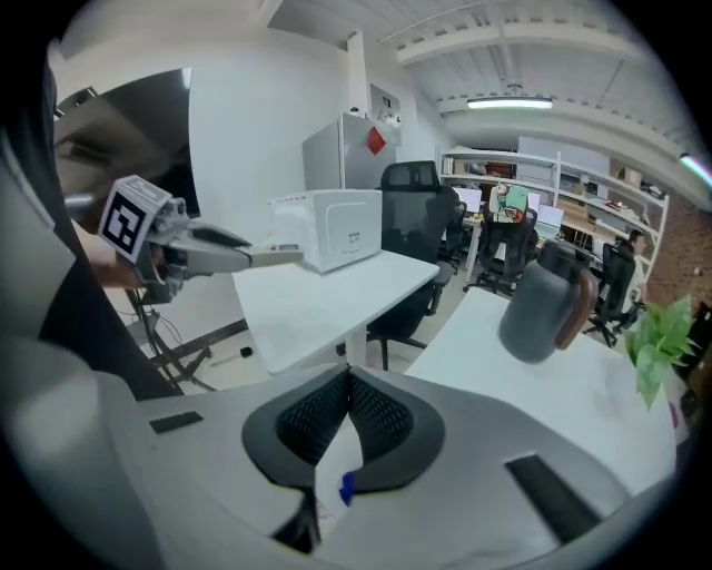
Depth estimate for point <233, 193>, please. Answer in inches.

around 38 in

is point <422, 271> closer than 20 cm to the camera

no

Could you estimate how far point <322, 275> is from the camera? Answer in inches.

around 22 in

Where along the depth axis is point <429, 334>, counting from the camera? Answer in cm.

around 129 cm

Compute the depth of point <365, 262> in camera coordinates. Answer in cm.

around 63 cm

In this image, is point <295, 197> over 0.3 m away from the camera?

yes

